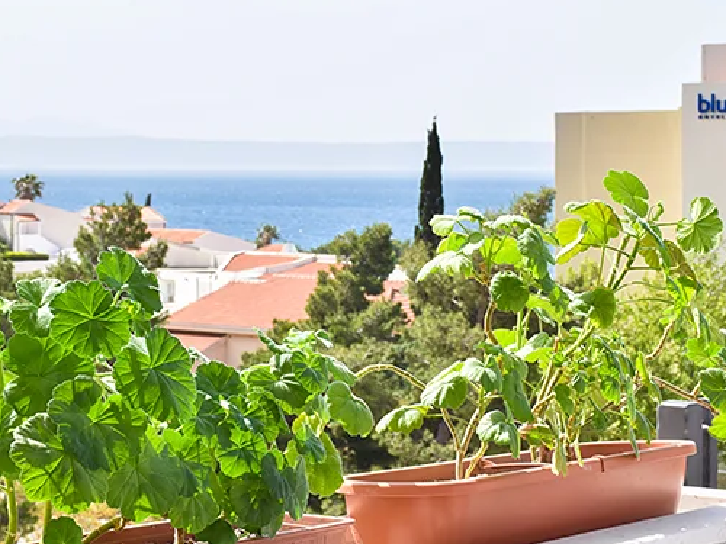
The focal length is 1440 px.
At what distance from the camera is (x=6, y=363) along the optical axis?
1.25 meters

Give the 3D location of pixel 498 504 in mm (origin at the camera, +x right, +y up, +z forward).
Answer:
(164, -281, 1738)

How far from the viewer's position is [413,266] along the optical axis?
86.6 feet

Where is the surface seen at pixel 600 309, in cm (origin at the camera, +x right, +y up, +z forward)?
(30, -5, 183)

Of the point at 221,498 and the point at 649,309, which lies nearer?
the point at 221,498

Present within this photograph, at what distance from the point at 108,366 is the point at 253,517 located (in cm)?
20

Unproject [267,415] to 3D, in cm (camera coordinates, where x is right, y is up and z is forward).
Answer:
(-9, -14, 140)

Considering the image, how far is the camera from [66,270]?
27863 millimetres

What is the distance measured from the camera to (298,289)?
4212 centimetres

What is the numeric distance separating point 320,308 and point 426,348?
505 cm

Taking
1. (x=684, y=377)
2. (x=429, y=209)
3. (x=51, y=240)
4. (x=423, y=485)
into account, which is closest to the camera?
(x=423, y=485)

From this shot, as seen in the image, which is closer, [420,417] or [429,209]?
[420,417]

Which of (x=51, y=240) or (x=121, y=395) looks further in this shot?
(x=51, y=240)

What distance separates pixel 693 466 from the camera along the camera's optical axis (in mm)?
2562

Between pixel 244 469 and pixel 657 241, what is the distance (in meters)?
0.73

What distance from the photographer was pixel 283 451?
1.46 m

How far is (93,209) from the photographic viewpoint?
1187 inches

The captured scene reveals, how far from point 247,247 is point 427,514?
205 feet

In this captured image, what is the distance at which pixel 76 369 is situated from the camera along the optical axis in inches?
49.0

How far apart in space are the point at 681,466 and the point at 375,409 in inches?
890

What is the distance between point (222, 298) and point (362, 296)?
14.6 m

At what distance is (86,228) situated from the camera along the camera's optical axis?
102 ft

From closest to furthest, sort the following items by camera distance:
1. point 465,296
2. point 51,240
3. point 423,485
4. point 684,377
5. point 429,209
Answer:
point 423,485 < point 684,377 < point 465,296 < point 429,209 < point 51,240
